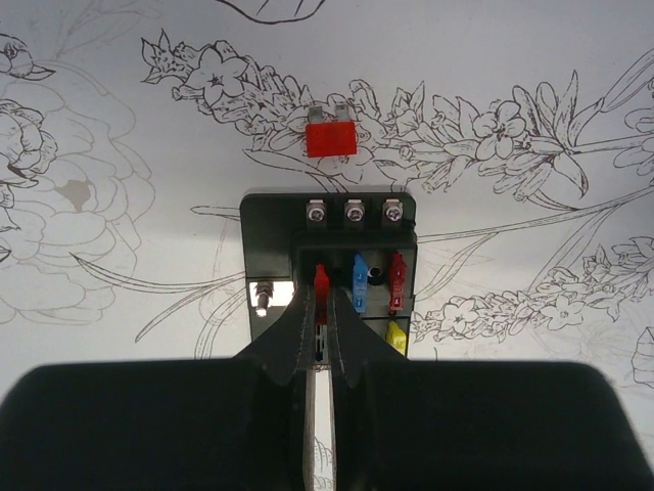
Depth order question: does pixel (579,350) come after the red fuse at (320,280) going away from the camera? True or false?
true
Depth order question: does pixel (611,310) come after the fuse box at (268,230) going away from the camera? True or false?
true
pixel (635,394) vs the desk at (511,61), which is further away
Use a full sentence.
From the camera's viewpoint, the farther of pixel (635,394) and the desk at (511,61) is pixel (635,394).
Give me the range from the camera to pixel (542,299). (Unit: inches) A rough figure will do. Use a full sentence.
The estimated depth of pixel (542,299) from the camera is 7 in.
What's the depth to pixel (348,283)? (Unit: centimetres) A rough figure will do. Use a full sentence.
The camera is separated from pixel (348,283) by 16 cm.
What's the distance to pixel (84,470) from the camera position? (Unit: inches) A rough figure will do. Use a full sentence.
The camera is separated from pixel (84,470) by 1 in.
